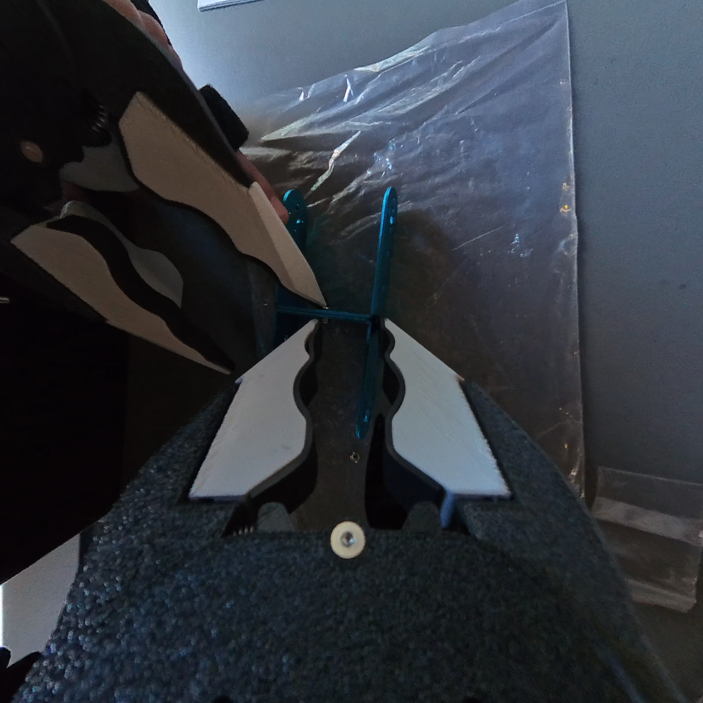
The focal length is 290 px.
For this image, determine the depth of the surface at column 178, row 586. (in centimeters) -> 4.6 cm.
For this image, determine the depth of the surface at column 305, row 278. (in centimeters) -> 14.4 cm.
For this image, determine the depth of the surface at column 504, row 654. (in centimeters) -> 4.0 cm.
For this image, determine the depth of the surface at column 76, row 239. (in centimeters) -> 11.6 cm.
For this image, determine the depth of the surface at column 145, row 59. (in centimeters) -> 9.0 cm.
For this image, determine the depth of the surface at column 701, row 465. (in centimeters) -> 12.5 cm.
